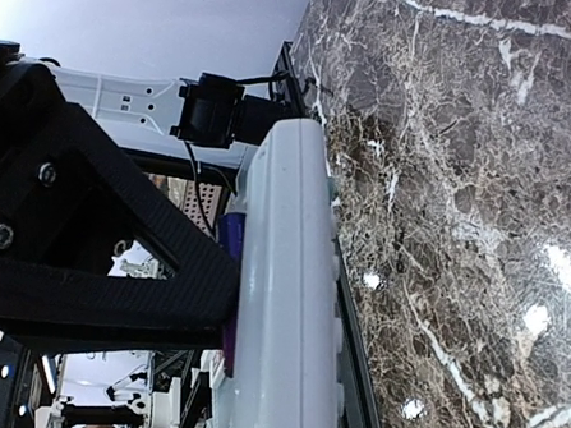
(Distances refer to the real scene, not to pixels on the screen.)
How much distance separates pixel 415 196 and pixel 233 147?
1.939 ft

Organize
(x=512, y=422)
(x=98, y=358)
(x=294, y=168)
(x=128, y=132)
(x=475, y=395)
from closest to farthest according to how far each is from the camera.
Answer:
1. (x=294, y=168)
2. (x=512, y=422)
3. (x=475, y=395)
4. (x=128, y=132)
5. (x=98, y=358)

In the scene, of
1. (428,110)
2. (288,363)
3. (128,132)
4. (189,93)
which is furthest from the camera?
(128,132)

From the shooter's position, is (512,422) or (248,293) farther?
(512,422)

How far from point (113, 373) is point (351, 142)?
3.53 metres

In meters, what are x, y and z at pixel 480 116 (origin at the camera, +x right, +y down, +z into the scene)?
(0.105, -0.053, 0.216)

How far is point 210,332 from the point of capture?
0.340ft

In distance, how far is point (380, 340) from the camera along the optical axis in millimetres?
271

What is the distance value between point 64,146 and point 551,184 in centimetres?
18.3

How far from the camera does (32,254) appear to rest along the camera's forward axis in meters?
0.11

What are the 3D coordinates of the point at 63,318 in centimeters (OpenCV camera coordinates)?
(-5.3, 2.4, 9.3)

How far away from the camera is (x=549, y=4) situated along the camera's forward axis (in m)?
0.17

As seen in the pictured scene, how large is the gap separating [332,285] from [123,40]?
701mm

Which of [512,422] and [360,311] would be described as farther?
[360,311]

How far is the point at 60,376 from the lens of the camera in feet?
10.39

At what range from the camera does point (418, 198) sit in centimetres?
26.2

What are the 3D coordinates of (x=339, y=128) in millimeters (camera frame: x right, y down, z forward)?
(50, -81, 406)

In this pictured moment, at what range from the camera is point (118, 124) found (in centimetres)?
75.1

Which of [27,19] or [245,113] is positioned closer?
[245,113]

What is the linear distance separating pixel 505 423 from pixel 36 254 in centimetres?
18.9

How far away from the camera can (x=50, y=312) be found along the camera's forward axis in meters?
0.09

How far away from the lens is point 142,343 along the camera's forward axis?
108 millimetres

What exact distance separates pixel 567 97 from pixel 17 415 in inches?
230.96
